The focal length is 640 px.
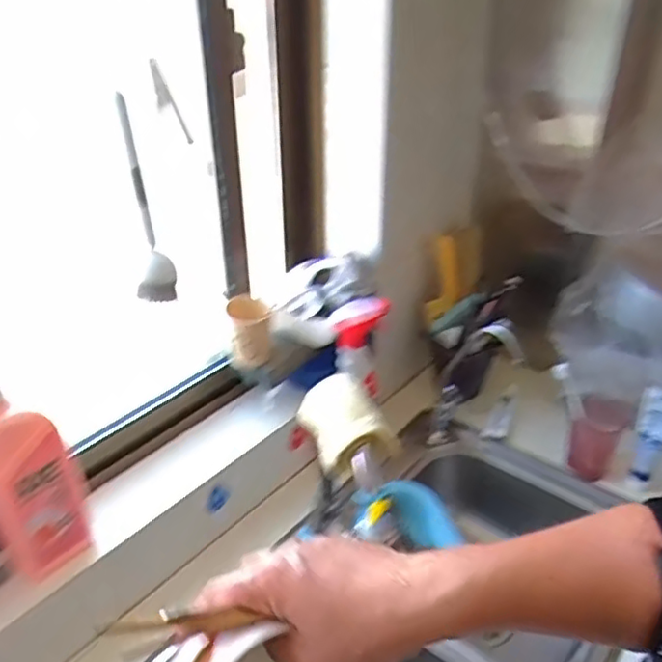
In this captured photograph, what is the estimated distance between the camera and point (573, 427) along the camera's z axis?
0.980 m

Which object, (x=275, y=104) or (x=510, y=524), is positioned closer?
(x=275, y=104)

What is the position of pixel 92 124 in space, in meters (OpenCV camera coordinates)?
(-0.298, -0.257, 0.796)

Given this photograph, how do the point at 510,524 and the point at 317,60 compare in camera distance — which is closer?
the point at 317,60

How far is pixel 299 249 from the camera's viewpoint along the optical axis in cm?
104.8

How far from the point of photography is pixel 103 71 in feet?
2.536

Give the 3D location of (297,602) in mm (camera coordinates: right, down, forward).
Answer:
(-19, 152, 357)

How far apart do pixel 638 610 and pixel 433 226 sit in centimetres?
90.3

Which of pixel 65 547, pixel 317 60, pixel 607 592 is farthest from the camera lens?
pixel 317 60

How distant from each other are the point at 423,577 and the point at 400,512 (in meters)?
0.607

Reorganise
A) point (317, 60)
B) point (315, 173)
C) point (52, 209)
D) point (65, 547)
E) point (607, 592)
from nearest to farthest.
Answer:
point (607, 592), point (65, 547), point (52, 209), point (317, 60), point (315, 173)

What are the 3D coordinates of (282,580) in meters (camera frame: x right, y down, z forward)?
(-0.028, 0.143, 0.365)

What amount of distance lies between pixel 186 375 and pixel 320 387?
0.329 meters

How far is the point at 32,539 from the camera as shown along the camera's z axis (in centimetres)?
69.1

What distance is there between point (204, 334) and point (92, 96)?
0.340 metres

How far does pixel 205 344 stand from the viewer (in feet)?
3.021

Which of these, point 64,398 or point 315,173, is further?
point 315,173

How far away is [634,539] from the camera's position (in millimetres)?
348

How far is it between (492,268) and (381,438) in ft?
3.331

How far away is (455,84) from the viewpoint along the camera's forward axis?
967 millimetres

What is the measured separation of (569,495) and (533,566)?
700mm

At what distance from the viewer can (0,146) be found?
30.89 inches

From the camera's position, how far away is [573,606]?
33.7cm
